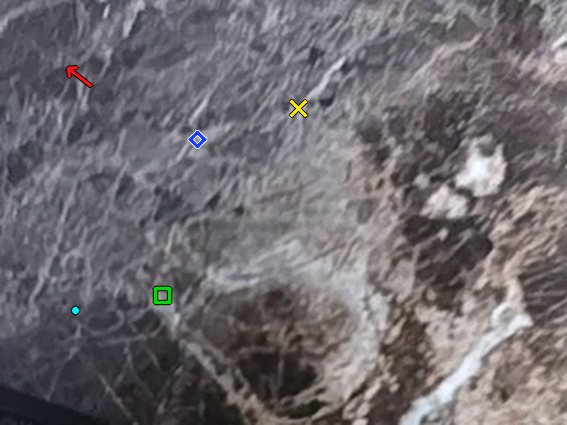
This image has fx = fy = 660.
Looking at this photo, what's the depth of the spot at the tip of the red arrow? 6.3 inches.
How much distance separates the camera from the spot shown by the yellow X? 6.3 inches.
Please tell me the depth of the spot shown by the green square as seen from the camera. 5.5 inches.
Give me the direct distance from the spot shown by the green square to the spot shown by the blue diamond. 1.5 inches.
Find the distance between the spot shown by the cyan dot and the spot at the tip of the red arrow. 2.5 inches.
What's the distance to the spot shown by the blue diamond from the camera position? 6.1 inches.
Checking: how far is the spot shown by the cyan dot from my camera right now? 5.3 inches.
